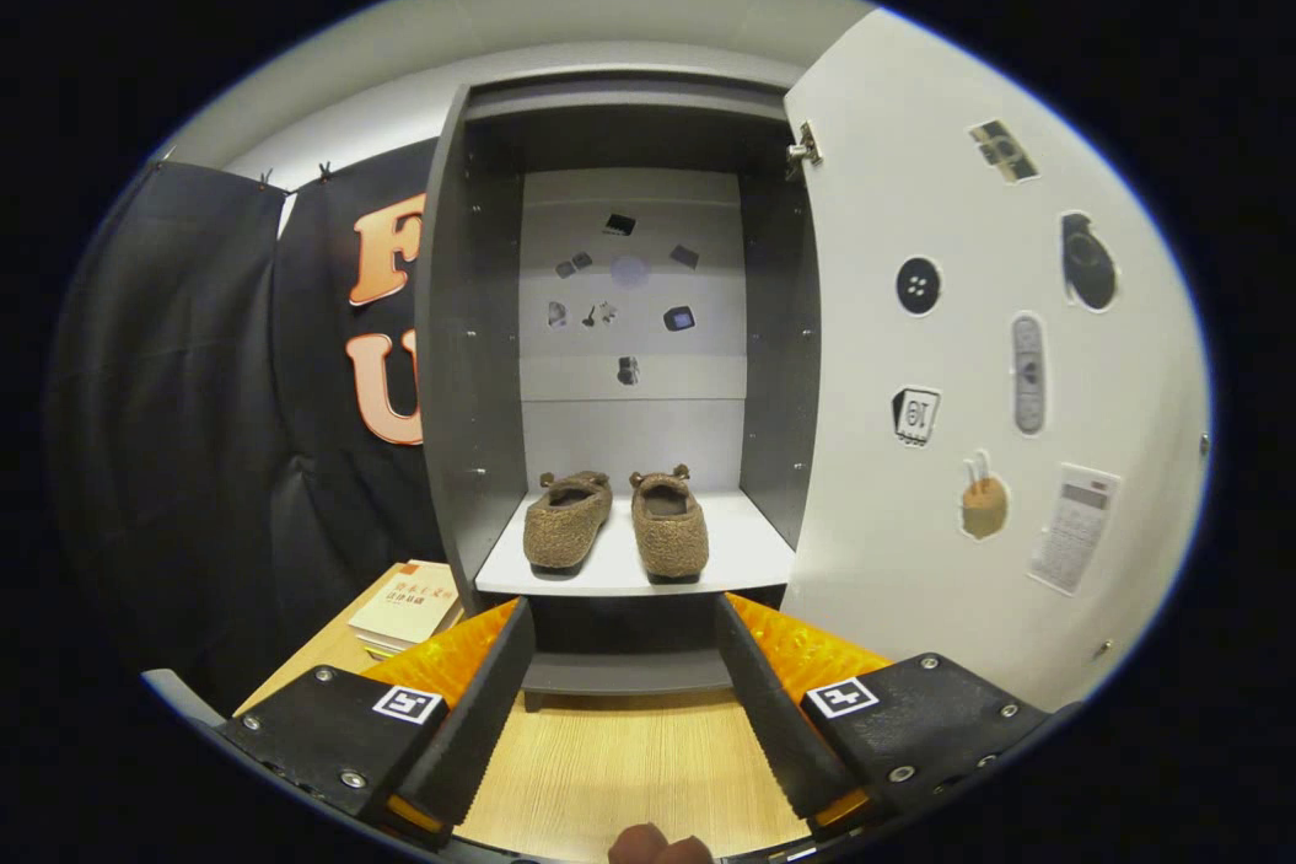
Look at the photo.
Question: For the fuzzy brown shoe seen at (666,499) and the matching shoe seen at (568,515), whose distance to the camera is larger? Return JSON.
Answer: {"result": "fuzzy brown shoe"}

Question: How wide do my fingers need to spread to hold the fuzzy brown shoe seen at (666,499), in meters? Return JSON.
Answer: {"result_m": 0.064}

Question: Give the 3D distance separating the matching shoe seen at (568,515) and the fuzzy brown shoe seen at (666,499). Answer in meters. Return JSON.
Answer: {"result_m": 0.119}

